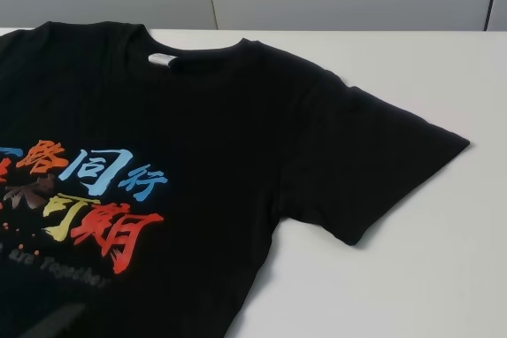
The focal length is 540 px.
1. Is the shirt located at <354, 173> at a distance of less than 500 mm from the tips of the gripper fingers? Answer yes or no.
Yes.
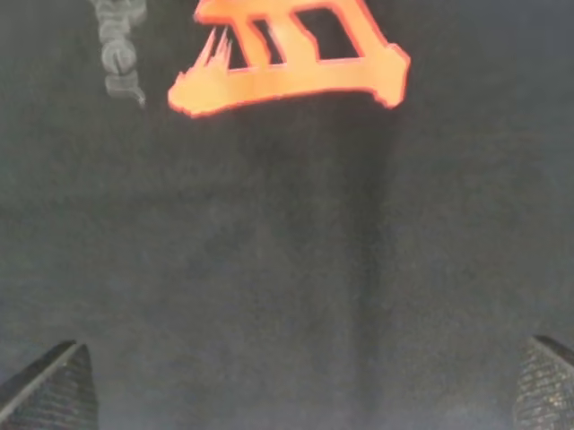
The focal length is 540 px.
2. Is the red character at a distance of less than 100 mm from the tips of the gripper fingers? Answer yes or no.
Yes.
